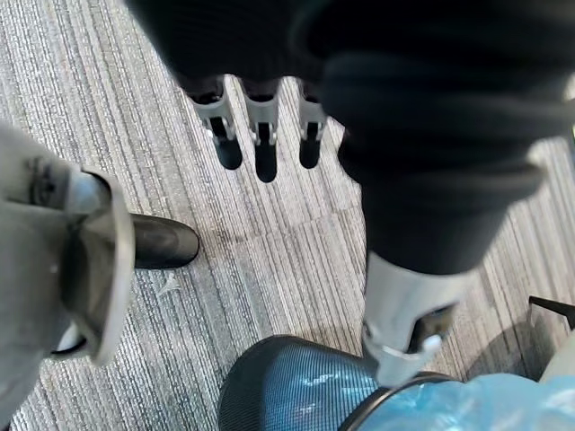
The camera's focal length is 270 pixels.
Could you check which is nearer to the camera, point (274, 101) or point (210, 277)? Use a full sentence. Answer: Of point (210, 277) and point (274, 101), the one nearer the lens is point (274, 101).
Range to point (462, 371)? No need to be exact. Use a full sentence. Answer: Relative to the camera, point (462, 371) sits at a depth of 22 in.
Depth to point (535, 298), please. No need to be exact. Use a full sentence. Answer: Along the camera's viewing axis, point (535, 298) is 28 in out.
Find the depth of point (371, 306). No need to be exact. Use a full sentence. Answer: The camera's distance to point (371, 306) comes out to 3 in.
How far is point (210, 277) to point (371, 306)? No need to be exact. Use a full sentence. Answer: The segment joining point (210, 277) and point (371, 306) has a length of 13 in.
